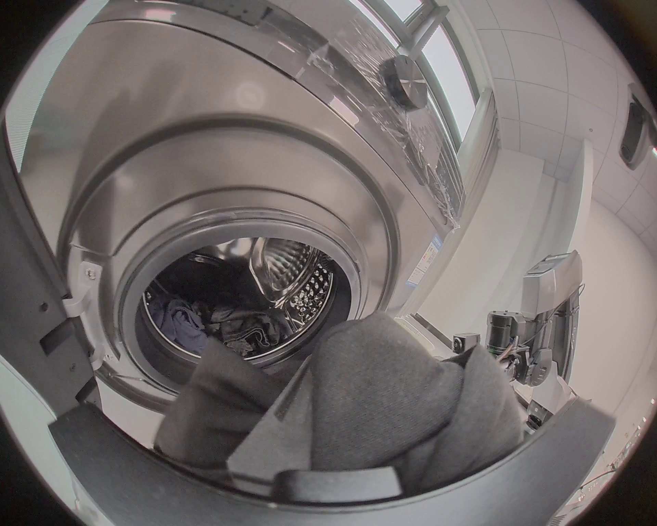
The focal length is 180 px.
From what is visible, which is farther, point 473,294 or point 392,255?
point 473,294

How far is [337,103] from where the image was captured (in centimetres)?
10.9

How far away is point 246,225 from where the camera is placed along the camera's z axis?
128 mm

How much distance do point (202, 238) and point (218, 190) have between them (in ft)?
0.124

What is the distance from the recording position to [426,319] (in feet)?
7.181

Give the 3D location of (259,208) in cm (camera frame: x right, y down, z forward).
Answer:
(-5.4, -4.2, 13.2)

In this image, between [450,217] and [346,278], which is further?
[450,217]

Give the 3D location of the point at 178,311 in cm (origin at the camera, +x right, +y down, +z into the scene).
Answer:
(-29.9, 9.8, 28.2)

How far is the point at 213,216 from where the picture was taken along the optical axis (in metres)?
0.115

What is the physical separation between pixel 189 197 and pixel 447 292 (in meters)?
2.615

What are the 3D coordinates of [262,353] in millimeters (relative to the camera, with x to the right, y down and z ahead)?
(-137, 189, 331)

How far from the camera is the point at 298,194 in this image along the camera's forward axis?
0.476 ft

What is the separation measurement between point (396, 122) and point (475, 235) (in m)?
2.568

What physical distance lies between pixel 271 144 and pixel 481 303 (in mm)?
2590

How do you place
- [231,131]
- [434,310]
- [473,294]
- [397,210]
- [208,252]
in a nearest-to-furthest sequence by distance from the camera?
[231,131] < [397,210] < [208,252] < [473,294] < [434,310]

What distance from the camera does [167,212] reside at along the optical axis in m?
0.097

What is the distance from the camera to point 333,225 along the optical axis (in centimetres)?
17.9

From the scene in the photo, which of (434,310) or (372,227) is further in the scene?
(434,310)

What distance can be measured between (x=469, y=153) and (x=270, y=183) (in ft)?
6.516

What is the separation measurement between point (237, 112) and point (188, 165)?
0.156ft

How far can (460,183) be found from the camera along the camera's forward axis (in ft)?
0.864

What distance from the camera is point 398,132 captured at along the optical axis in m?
0.141

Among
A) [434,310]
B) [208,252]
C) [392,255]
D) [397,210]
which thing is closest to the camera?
[397,210]
